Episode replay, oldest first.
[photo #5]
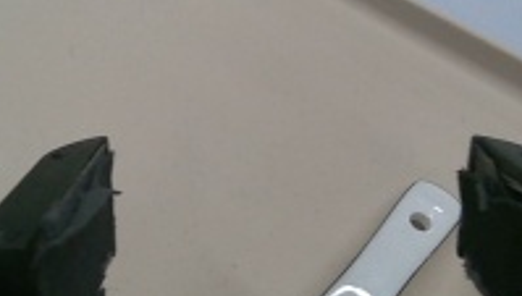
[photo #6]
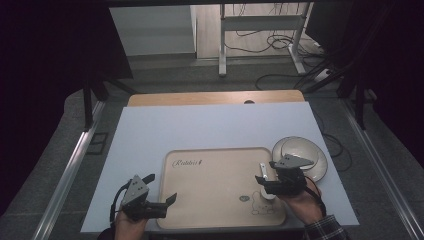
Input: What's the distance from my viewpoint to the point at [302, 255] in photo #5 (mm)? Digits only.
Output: 173
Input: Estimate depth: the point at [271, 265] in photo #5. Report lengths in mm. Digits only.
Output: 170
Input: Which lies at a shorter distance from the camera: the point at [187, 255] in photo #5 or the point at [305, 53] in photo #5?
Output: point at [187, 255] in photo #5
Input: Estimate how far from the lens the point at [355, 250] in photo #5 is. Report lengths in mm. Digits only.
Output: 175
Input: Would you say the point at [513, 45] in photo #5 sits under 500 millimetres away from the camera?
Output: Yes
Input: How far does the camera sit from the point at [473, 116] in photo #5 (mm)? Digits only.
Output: 204
